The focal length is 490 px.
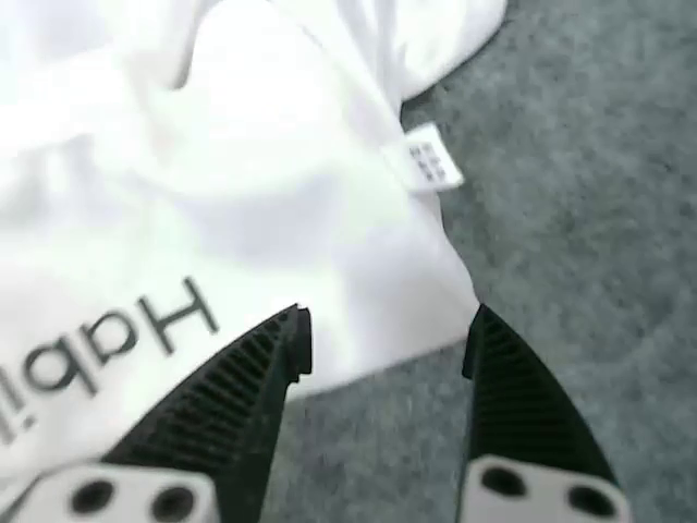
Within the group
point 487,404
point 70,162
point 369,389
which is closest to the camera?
point 487,404

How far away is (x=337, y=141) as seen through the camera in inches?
5.33

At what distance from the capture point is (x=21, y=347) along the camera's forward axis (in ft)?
0.569

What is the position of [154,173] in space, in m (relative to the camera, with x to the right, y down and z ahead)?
(-0.056, -0.024, 0.147)

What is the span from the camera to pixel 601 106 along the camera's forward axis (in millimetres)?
137

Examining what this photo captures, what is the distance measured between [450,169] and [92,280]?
0.388 ft

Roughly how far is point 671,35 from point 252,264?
0.131 meters

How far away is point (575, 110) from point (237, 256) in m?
0.106

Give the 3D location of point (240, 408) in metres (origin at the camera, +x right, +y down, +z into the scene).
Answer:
(-0.019, 0.029, 0.095)

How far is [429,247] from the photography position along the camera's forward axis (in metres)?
0.143

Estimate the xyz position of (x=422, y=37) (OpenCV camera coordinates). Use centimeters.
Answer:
(2.1, -5.8, 13.3)

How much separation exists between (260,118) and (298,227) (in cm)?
3.3

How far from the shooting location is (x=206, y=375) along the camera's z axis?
10.3 cm

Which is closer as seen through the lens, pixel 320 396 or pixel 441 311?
pixel 441 311

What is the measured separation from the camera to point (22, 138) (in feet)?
0.491

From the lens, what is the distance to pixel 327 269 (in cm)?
15.1

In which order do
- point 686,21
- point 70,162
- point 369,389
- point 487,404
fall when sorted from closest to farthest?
point 487,404
point 686,21
point 70,162
point 369,389

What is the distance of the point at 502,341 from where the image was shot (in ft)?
0.377

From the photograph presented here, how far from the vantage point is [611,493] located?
0.074 metres

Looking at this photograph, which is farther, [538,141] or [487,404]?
[538,141]

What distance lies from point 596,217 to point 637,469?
101mm

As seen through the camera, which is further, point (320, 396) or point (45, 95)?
point (320, 396)
